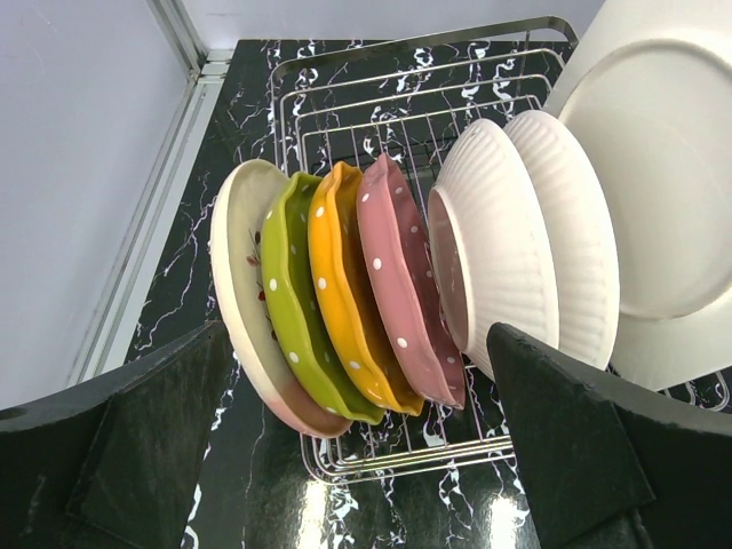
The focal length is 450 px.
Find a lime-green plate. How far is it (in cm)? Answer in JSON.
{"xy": [295, 317], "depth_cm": 25.3}
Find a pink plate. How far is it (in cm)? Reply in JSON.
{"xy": [395, 245], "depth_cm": 25.2}
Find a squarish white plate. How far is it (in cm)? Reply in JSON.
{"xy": [488, 240], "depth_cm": 25.4}
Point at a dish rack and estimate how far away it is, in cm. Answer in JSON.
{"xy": [370, 111], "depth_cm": 56.4}
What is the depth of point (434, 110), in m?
0.556
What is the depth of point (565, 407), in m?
0.094
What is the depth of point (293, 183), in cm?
29.6
